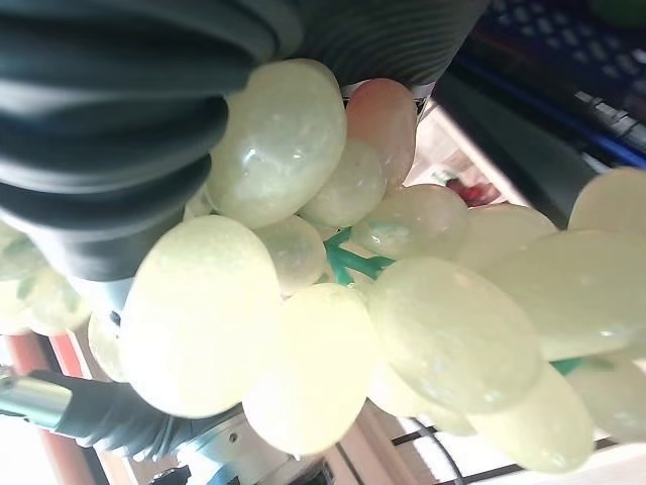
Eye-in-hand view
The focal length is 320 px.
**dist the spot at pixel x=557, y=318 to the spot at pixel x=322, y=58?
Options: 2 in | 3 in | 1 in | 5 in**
3 in

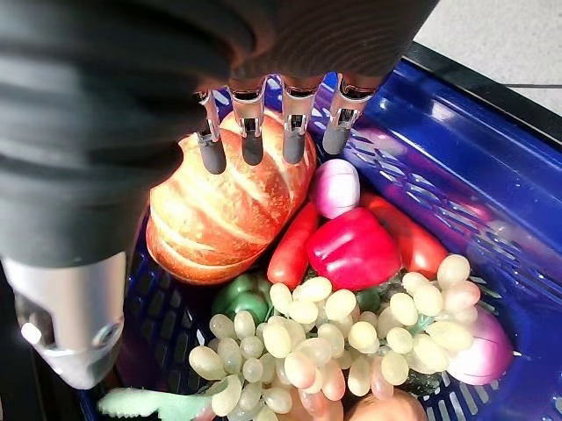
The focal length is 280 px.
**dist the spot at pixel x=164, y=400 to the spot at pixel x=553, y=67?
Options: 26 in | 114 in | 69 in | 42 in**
26 in

